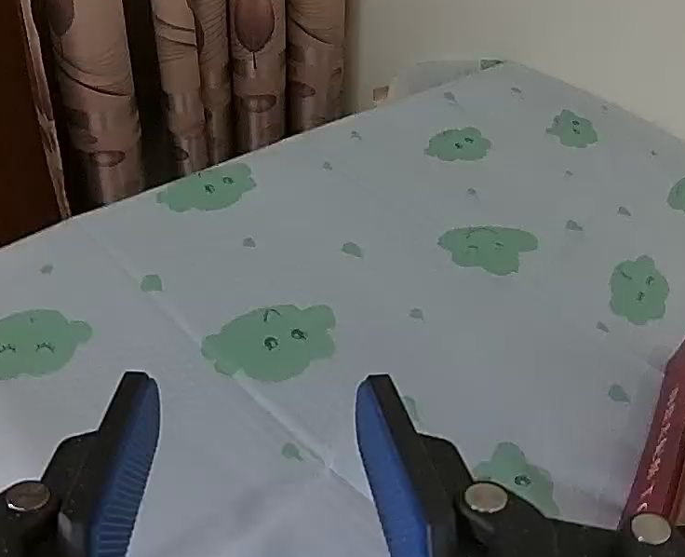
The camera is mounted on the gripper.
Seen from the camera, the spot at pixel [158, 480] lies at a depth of 8.4in.
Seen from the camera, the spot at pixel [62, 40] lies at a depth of 20.6in.
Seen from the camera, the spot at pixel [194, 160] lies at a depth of 28.5in.
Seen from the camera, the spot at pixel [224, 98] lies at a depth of 28.6in.
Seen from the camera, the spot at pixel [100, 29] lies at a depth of 20.9in.
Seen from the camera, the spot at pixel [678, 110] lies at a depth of 19.2in.
